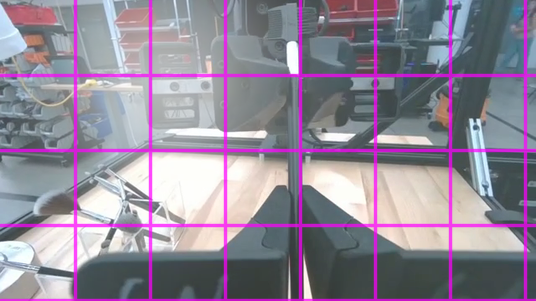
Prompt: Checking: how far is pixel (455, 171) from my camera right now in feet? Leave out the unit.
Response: 1.8

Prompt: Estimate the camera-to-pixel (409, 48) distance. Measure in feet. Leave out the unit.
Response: 11.4

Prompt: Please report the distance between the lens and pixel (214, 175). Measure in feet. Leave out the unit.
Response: 1.9

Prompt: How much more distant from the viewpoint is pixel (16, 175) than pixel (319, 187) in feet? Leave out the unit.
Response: 6.3

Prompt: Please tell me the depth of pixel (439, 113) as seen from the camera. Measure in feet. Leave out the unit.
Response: 10.4

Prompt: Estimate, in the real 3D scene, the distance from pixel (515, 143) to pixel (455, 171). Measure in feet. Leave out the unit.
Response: 9.2

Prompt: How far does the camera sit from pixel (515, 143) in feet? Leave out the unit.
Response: 8.4

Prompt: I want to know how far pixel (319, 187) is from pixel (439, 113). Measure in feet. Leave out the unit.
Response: 10.9

